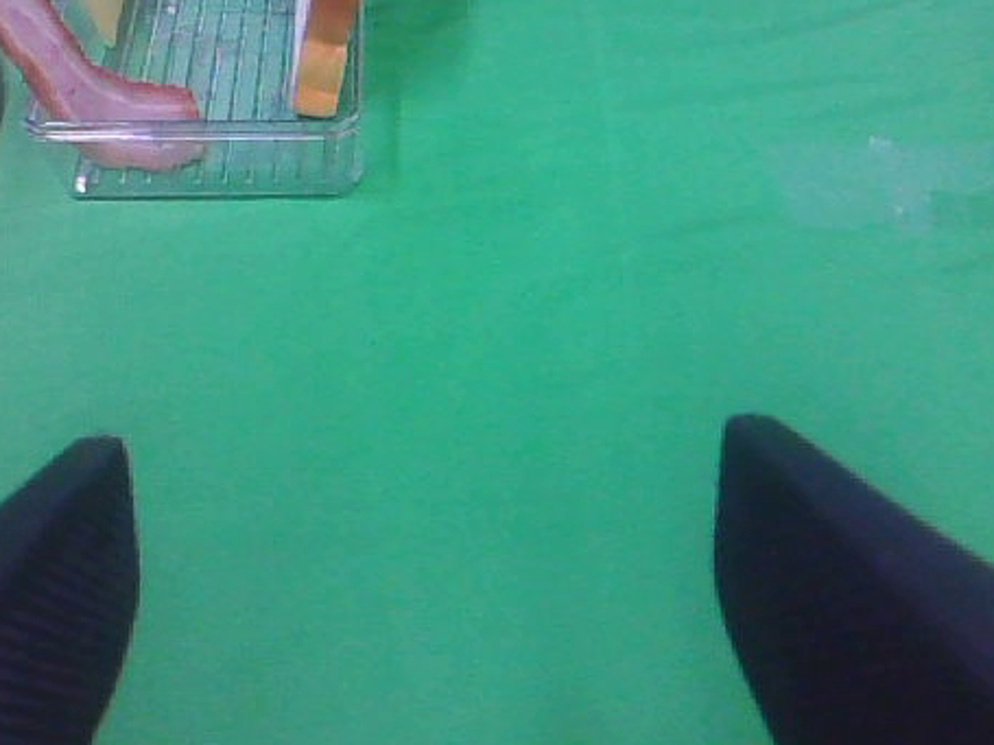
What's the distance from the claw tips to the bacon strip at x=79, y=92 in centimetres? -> Distance is 36.4 cm.
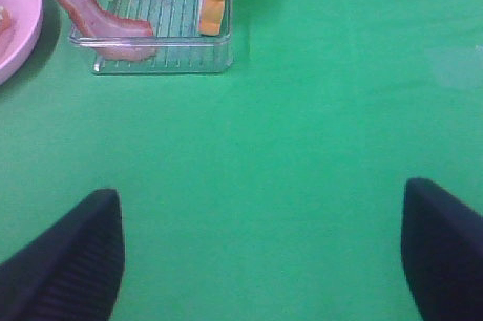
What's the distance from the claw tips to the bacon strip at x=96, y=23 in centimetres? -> Distance is 36.4 cm.
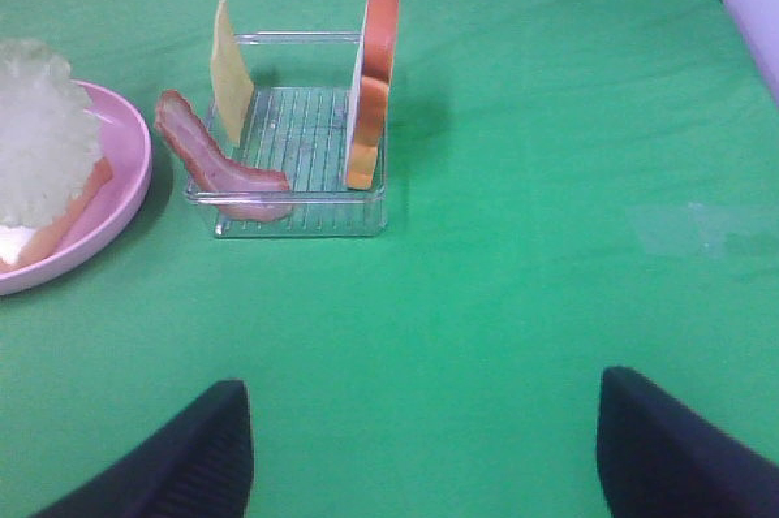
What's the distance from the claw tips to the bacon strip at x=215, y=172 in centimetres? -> Distance is 36.5 cm.
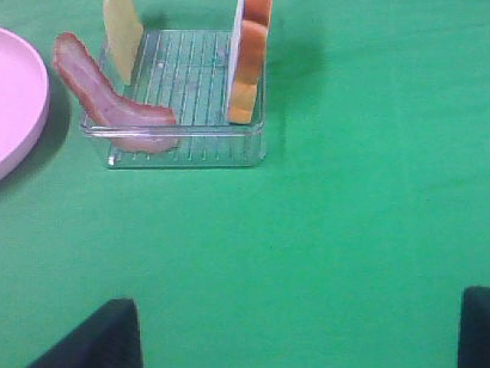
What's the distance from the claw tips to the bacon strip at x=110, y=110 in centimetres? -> Distance is 36.4 cm.
